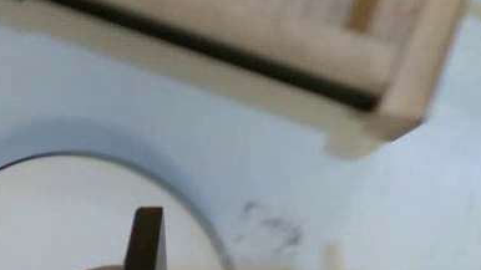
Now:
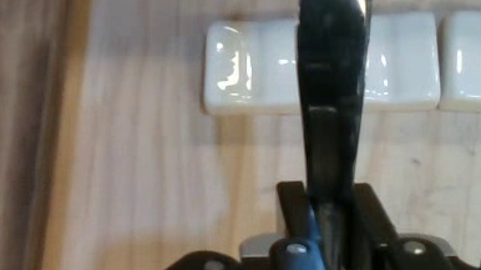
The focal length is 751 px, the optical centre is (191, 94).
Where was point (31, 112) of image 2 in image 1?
out of view
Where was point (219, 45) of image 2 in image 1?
out of view
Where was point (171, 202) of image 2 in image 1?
out of view
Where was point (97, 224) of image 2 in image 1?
out of view
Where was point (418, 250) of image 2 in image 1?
on the gripper
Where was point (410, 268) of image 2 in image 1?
on the gripper
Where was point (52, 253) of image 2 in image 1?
out of view
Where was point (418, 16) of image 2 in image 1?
out of view
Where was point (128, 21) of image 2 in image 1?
out of view
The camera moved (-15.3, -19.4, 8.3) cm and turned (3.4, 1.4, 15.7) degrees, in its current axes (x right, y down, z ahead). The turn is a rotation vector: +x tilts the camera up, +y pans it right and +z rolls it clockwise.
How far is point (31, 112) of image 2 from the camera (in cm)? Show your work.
Match in image 1: out of view, so can't triangulate
Estimated depth ≈ 29.4 cm
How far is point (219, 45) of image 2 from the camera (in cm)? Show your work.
Match in image 1: out of view, so can't triangulate
Estimated depth ≈ 37.6 cm
